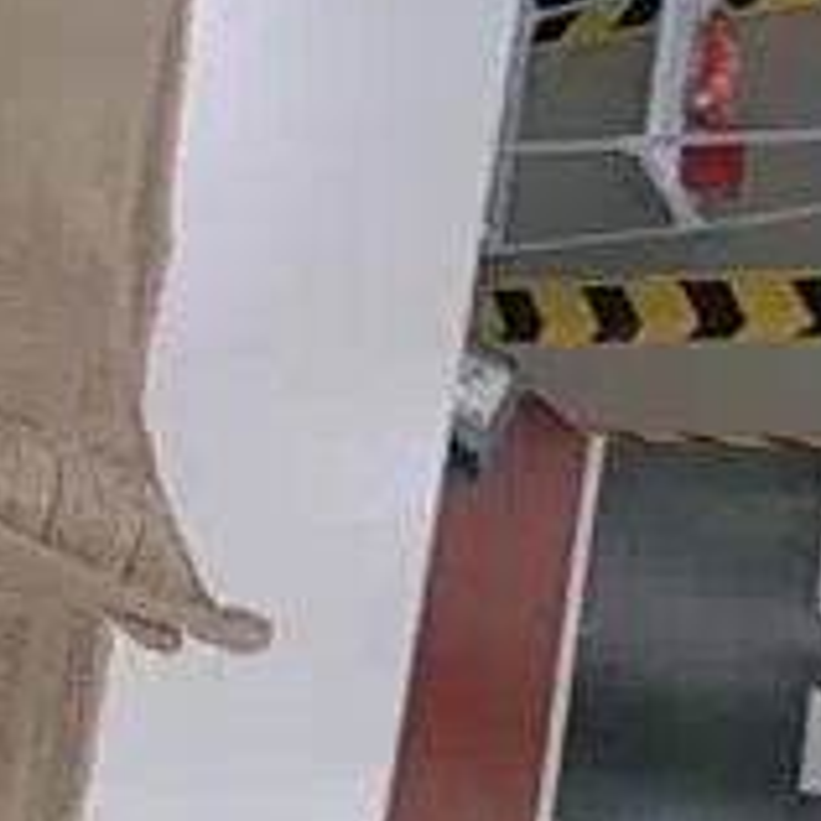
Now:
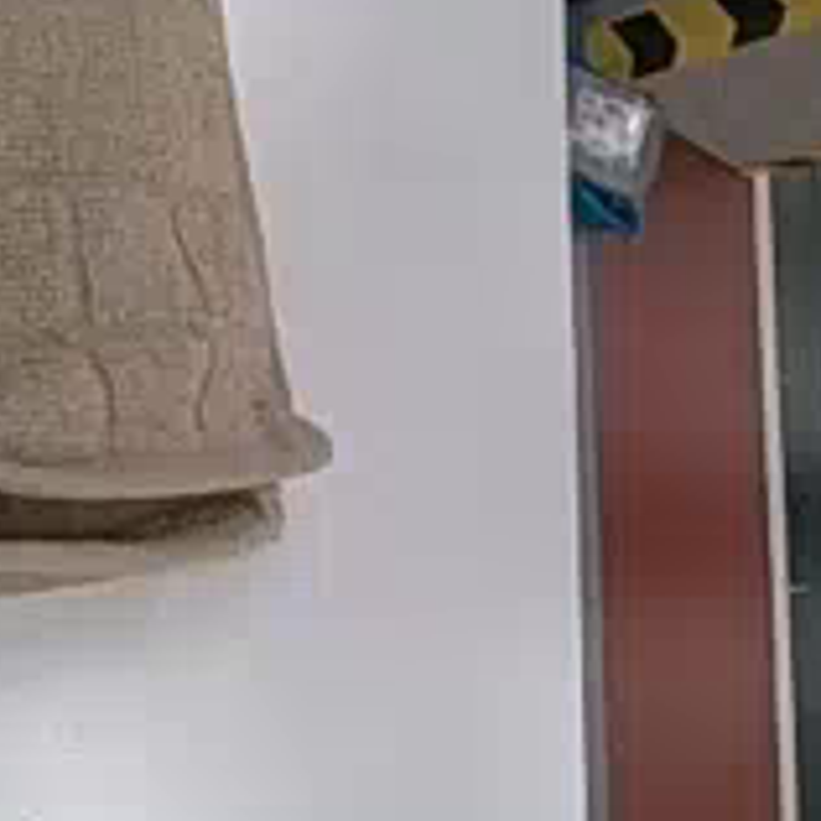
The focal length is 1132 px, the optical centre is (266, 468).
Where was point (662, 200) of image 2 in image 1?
[509, 450]
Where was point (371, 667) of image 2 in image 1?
out of view
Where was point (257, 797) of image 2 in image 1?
out of view
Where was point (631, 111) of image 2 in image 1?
[494, 375]
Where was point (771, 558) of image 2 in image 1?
[541, 792]
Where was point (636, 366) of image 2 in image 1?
[453, 598]
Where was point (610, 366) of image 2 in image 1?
[430, 596]
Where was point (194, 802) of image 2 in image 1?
out of view
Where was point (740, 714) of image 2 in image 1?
out of view
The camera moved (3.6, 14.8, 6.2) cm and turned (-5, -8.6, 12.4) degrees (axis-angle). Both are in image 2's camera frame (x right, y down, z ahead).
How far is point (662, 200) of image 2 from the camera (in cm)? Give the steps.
Match in image 1: (509, 450)
Lens distortion: small
Corrected for the turn = (509, 450) rotated by (5, 8.6, -12.4) degrees = (674, 275)
Shift in y = 275 − 200 = 75 px
Pixels from centre = 275 − 468 = -193 px
Depth = (focal length × move down − pixels from centre × move ahead) ÷ shift = (1132 × 14.8 − (-193) × 6.2) ÷ 75 = (16753.6 − (-1196.6)) ÷ 75 = 17950.2 ÷ 75 = 239.3 cm
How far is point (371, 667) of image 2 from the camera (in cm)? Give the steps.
Match in image 1: out of view, so can't triangulate
Depth by eye ≈ 31.0 cm
